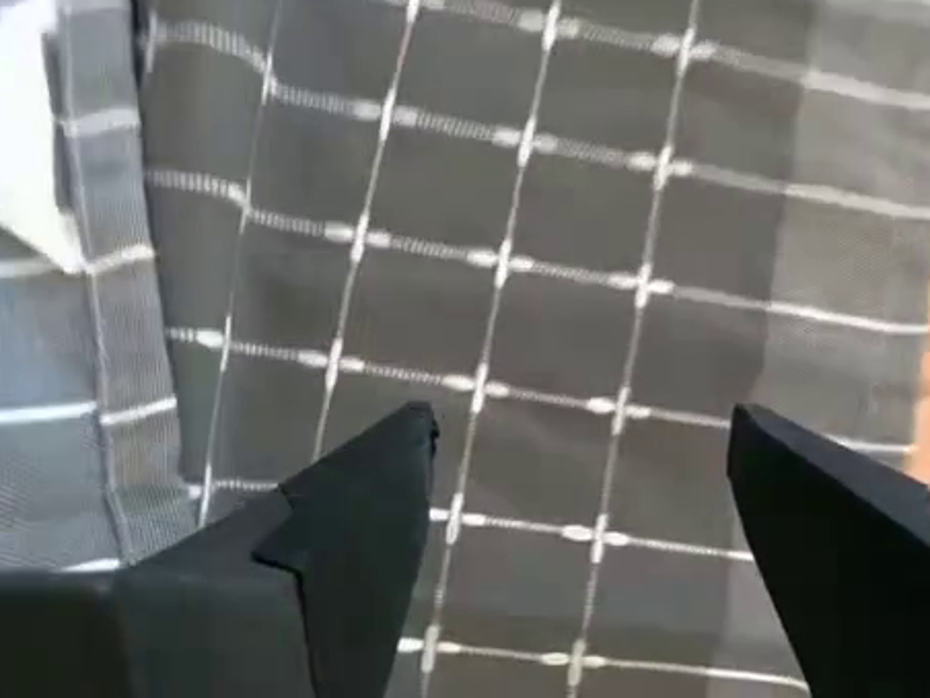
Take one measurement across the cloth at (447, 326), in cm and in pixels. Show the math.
True size ≈ 18.4 cm
Edge pixels: (167, 326), (926, 326)
Size in the image = 926 - 167 = 759 px
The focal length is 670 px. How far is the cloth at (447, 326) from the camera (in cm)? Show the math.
Distance from the camera = focal length · true size / size in the image = 670 · 18.4 / 759 = 16.2 cm
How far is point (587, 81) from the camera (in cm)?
16.4
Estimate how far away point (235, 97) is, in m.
0.155
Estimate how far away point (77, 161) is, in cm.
15.1
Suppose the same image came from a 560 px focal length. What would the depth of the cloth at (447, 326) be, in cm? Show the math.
Distance from the camera = focal length · true size / size in the image = 560 · 18.4 / 759 = 13.6 cm
